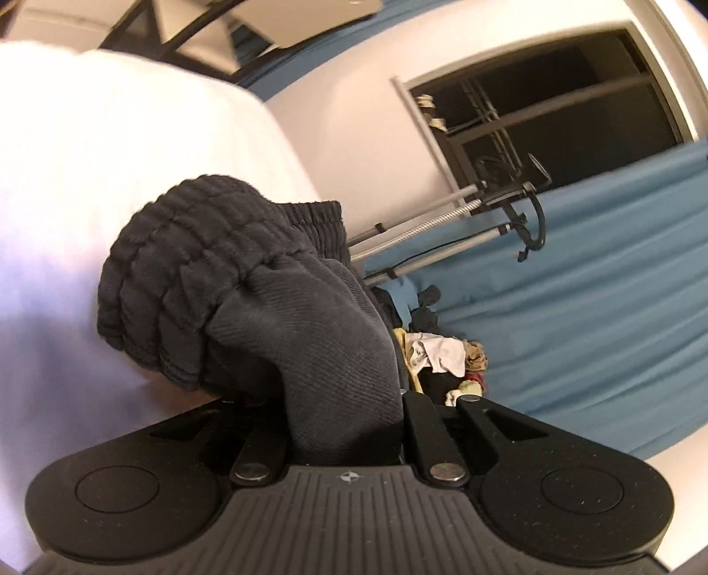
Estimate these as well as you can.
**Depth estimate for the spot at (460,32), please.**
108.8 centimetres.

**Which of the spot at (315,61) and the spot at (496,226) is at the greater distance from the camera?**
The spot at (315,61).

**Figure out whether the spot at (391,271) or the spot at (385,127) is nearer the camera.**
The spot at (391,271).

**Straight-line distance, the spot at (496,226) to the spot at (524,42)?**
101.6 centimetres.

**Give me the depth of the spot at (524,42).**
102.5 centimetres.

